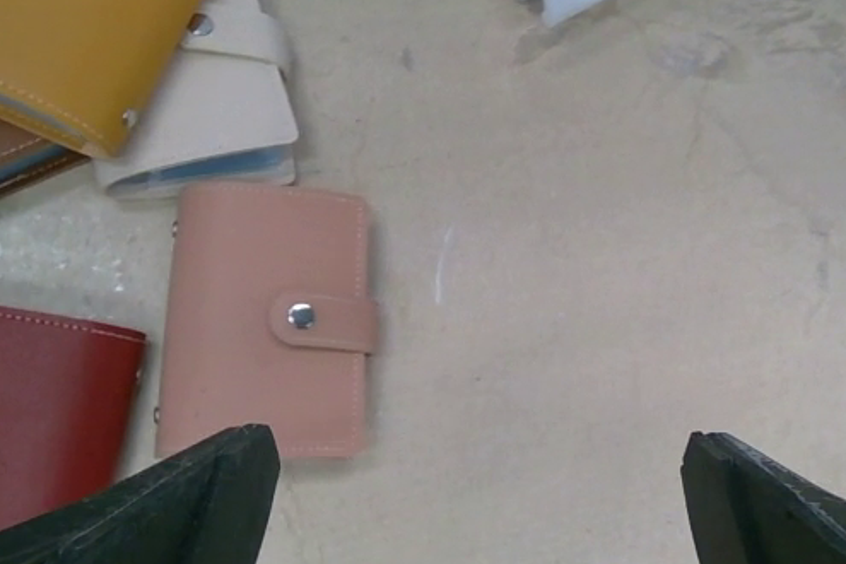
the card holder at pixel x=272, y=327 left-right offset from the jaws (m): left 0.084
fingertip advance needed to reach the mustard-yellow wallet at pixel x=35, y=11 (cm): 16.0
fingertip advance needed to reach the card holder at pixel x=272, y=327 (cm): 10.2
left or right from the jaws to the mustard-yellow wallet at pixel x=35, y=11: left
